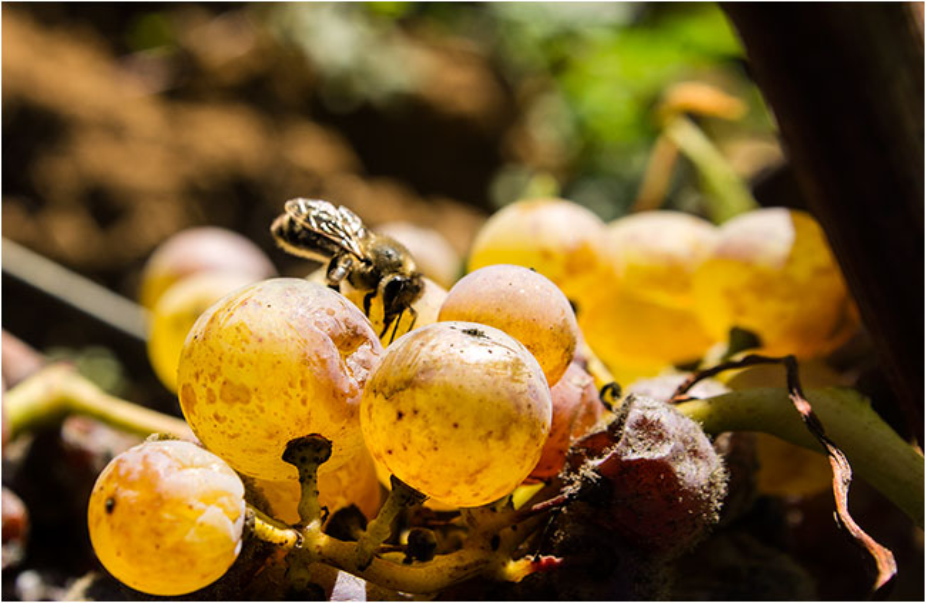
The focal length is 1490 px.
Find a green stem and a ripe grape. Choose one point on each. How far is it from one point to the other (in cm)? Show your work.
Green stem: pixel (839, 428), depth ≈ 12.6 cm
Ripe grape: pixel (277, 374), depth ≈ 10.8 cm
Offset across the image ≈ 4.6 cm
Depth offset = 12.6 − 10.8 = 1.8 cm
Straight-line distance = √(offset across the image² + depth offset²) = √(4.6² + 1.8²) = 4.9 cm
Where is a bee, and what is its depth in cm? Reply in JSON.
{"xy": [352, 255], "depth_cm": 13.4}
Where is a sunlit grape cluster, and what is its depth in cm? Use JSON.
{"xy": [443, 371], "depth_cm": 10.4}
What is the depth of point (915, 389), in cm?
13.2
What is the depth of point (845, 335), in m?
0.151
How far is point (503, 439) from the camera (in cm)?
10.4
